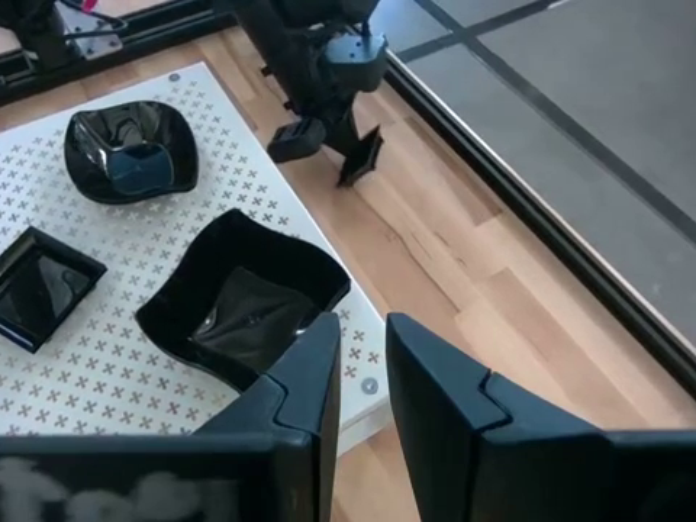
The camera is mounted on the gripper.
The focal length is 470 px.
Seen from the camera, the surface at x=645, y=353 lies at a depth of 0.452m.
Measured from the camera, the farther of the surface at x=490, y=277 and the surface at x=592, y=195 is the surface at x=592, y=195.
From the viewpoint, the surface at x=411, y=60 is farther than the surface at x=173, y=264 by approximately 1.643m.
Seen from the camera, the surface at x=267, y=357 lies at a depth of 0.267m.
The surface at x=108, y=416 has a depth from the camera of 0.253m.
